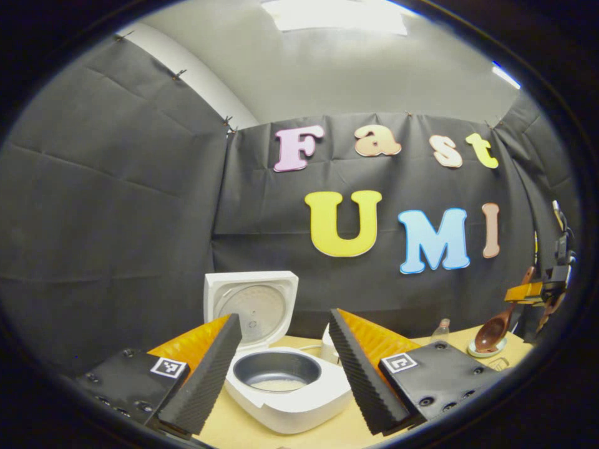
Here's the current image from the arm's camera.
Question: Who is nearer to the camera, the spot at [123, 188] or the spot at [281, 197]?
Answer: The spot at [123, 188]

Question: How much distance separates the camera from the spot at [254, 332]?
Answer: 0.482 m

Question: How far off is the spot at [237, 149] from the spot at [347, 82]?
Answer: 1.931 m

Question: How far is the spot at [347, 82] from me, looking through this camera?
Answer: 1.860 m

